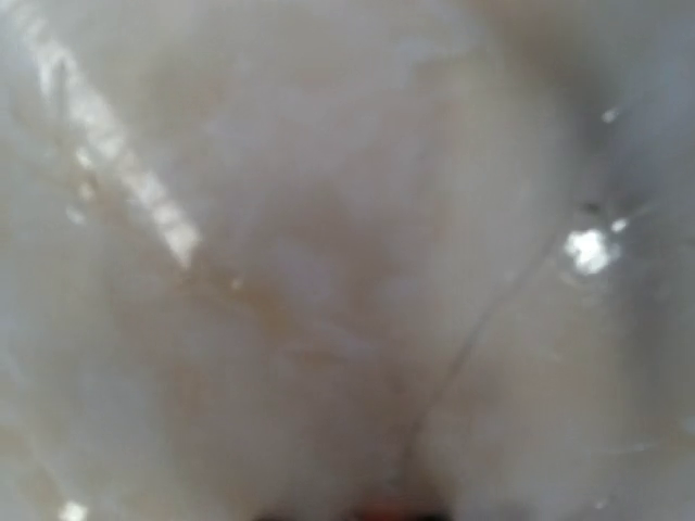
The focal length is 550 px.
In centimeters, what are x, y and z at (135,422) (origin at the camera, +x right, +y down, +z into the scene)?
(-3.3, 2.5, 8.2)

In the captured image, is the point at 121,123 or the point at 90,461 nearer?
the point at 121,123

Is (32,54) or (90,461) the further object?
(90,461)

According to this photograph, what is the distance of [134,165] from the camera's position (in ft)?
0.22

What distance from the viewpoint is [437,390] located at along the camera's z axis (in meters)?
0.08

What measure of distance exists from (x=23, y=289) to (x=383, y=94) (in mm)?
58

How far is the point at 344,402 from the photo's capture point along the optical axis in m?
0.08

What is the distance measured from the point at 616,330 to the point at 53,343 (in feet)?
0.27

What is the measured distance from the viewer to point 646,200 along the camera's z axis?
0.224ft

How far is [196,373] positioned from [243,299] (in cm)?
1.5

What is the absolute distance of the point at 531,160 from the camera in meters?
0.07

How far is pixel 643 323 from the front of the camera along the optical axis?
0.07 m

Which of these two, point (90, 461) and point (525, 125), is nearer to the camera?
point (525, 125)

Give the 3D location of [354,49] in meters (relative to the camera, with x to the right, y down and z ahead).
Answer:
(0.001, -0.025, 0.062)

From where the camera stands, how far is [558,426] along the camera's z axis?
3.22 inches

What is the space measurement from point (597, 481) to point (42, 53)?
0.11 meters

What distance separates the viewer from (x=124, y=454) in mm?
85

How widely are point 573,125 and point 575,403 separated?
0.139 ft

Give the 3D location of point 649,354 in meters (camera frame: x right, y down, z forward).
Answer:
(0.047, 0.014, 0.077)

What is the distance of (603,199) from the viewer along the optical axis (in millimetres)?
68

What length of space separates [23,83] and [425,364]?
0.07 m
